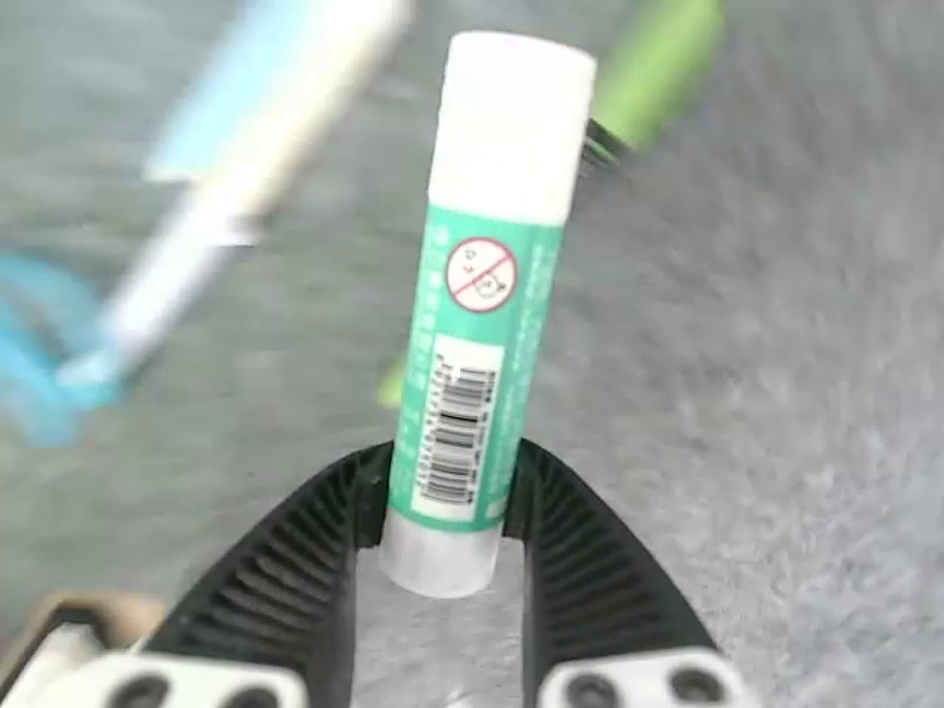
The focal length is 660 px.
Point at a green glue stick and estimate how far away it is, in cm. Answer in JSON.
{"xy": [516, 92], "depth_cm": 9.2}
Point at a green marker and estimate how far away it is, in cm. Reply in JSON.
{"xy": [660, 58], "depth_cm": 18.8}
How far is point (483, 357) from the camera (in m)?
0.106
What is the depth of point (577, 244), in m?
0.203
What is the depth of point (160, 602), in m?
0.233
